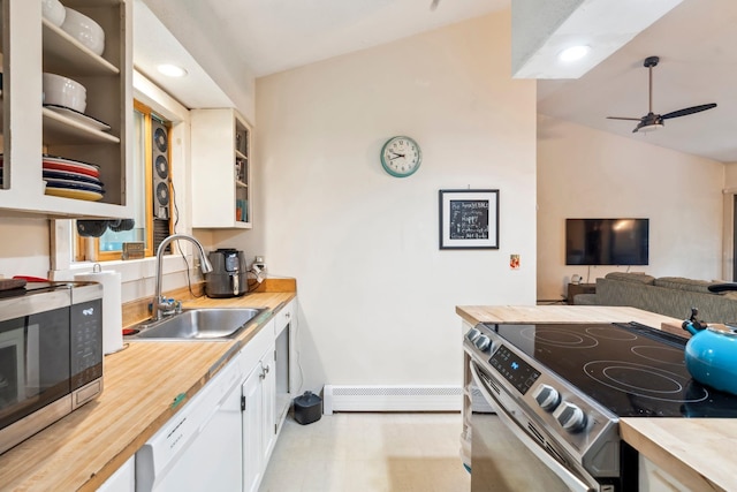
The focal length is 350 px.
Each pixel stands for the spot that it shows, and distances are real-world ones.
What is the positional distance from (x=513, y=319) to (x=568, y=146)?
5.04m

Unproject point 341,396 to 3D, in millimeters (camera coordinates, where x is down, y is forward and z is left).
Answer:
(1150, 2678, 206)

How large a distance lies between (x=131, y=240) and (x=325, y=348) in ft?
4.90

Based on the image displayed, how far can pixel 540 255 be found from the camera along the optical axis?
552 cm

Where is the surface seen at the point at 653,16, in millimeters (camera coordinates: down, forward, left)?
(-827, 1268, -1028)

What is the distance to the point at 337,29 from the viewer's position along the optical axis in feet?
7.57

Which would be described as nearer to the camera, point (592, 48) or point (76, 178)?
point (76, 178)

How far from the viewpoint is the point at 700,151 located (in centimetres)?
549

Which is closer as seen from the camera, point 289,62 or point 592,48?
point 592,48

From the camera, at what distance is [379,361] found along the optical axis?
272cm

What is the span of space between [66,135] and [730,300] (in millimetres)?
4088

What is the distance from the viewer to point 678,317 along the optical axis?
3057mm

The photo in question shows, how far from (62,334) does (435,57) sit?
110 inches

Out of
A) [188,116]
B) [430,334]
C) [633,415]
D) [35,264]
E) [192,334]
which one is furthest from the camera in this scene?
[430,334]

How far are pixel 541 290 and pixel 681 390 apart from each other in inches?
200

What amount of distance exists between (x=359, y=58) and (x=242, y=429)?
8.41 feet

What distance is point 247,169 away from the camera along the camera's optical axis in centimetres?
262

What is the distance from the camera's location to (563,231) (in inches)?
217

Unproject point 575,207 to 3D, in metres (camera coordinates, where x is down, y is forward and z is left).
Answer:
(-0.60, 5.55, -3.26)

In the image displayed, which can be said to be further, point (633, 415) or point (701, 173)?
point (701, 173)

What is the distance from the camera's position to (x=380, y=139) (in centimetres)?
270

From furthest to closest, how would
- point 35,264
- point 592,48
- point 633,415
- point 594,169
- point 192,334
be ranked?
point 594,169 → point 192,334 → point 592,48 → point 35,264 → point 633,415

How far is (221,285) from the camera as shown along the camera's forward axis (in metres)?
2.32
